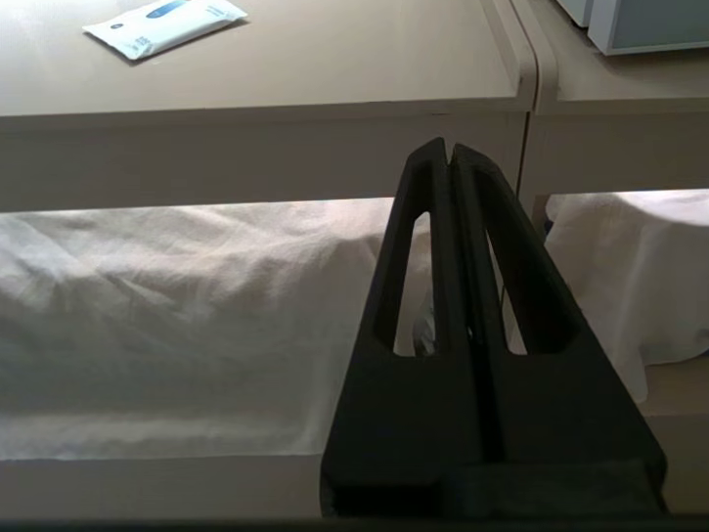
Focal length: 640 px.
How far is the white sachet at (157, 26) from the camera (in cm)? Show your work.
Real size ≈ 12.1 cm
Edges: (107, 46), (226, 1)
Apparent size = √((226 − 107)² + (46 − 1)²) = 127 px
Depth = focal length × real size ÷ apparent size = 640 × 12.1 ÷ 127 = 61.0 cm
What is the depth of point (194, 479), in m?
0.85
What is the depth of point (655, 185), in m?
0.57
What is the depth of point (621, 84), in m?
0.52
